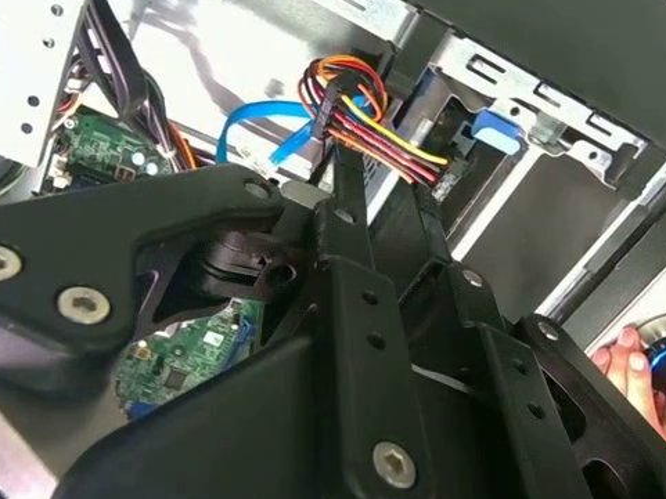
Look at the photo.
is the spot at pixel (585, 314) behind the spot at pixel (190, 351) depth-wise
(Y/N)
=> N.
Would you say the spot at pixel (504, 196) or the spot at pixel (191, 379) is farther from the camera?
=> The spot at pixel (191, 379).
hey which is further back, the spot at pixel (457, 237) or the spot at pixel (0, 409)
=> The spot at pixel (457, 237).
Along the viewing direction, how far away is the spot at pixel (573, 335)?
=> 22.1 centimeters.
